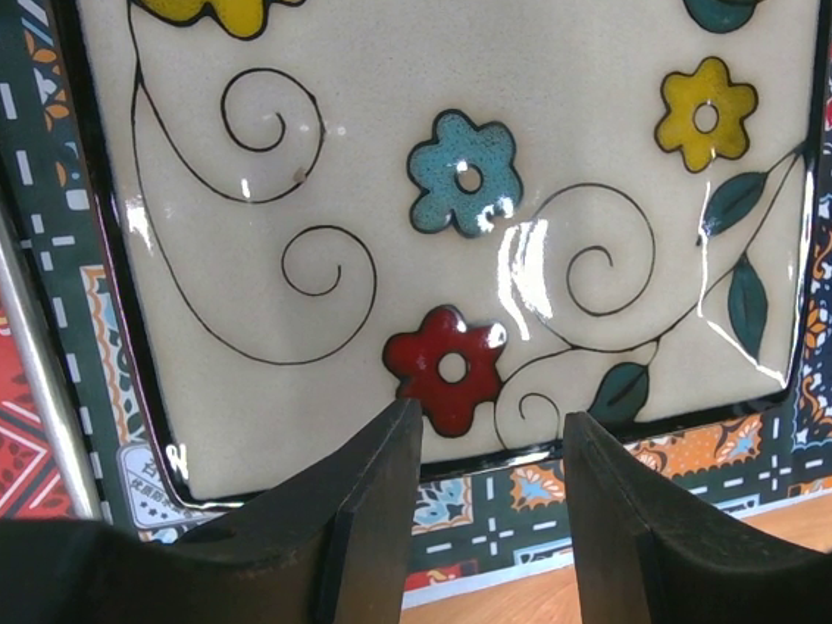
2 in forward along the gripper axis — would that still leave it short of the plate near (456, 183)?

yes

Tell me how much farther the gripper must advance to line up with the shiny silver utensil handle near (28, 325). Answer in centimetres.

2.7 cm

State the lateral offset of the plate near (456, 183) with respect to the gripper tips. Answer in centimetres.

left by 1.1 cm

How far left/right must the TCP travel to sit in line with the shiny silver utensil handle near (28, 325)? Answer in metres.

left by 0.124 m

